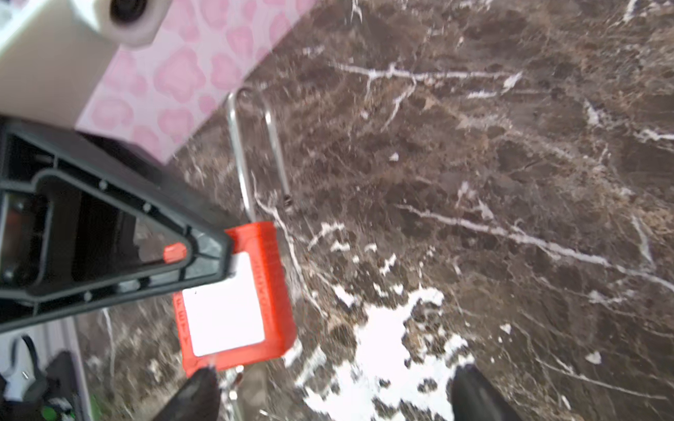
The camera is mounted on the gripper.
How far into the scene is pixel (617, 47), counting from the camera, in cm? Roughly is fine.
33

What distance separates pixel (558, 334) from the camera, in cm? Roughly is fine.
25

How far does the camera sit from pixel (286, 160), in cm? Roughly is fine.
46

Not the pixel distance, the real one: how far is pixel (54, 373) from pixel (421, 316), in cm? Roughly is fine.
46

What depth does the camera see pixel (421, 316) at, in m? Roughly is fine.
0.29

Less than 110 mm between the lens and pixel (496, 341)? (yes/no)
no

